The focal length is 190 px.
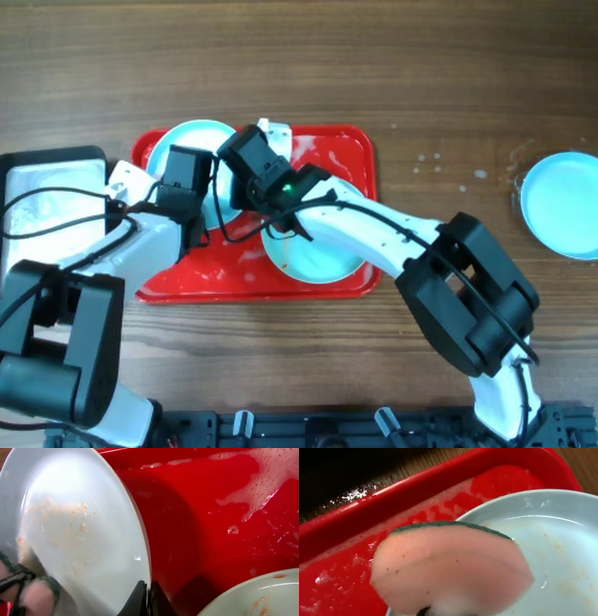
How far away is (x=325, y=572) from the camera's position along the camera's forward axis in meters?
0.093

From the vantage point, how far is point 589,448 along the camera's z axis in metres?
0.179

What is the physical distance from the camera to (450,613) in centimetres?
6.8

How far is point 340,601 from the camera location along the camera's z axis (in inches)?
3.68

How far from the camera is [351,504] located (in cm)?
9.0

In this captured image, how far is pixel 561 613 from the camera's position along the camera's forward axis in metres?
0.107

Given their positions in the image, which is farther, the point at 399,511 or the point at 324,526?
the point at 399,511

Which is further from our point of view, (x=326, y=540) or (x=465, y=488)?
(x=465, y=488)

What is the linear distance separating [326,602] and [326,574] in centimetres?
1.4

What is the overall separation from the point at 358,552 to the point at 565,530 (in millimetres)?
120

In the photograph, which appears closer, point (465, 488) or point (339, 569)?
point (339, 569)

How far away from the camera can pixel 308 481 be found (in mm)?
97

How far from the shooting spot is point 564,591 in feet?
0.352

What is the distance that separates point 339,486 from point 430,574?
75 mm

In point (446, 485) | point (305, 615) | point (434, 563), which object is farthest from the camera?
point (446, 485)

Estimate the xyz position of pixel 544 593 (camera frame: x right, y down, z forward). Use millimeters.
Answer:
(56, 36, 107)

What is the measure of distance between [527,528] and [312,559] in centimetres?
11.7

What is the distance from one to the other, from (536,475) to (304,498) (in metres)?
0.153

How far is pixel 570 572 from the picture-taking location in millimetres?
109

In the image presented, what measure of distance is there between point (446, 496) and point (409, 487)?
0.027 m

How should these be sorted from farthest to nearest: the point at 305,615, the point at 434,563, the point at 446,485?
the point at 446,485
the point at 305,615
the point at 434,563

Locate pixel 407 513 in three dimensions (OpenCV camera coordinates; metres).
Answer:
(-0.024, -0.011, 0.111)

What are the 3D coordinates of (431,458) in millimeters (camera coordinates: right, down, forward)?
(-11, -48, 122)
